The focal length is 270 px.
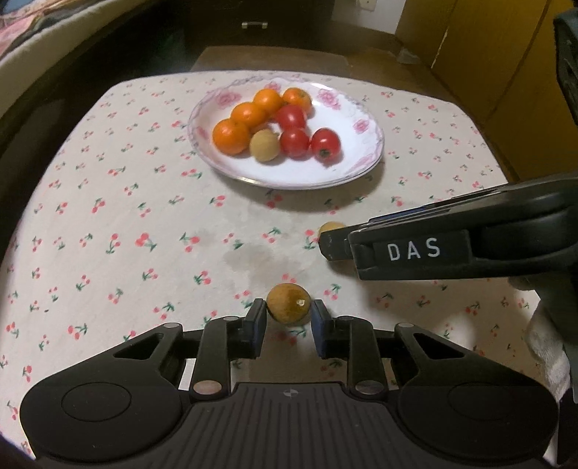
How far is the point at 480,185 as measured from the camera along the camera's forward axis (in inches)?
11.03

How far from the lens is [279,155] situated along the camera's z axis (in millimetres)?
253

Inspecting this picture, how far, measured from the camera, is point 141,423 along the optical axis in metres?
0.042

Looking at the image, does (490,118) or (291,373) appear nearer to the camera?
(291,373)

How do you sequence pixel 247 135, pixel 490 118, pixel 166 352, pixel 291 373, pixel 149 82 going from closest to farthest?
pixel 166 352 < pixel 291 373 < pixel 247 135 < pixel 149 82 < pixel 490 118

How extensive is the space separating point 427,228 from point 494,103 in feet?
3.014

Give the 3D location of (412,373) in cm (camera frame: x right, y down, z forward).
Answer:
(3.6, 4.0, 6.7)

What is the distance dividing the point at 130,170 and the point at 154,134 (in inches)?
2.28

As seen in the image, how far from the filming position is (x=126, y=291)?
174 millimetres

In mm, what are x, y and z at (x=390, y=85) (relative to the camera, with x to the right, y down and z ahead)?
(419, -624, 967)

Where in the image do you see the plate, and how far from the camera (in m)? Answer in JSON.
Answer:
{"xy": [364, 156], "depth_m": 0.242}

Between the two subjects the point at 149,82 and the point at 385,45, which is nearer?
the point at 149,82

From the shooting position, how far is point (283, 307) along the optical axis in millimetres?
149

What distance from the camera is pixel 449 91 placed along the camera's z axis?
82.6cm

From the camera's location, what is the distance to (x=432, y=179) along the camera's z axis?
27.3 centimetres

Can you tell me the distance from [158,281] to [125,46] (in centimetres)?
59.2

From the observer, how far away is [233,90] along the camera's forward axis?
0.275 metres

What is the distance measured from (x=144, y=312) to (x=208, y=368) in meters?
0.129
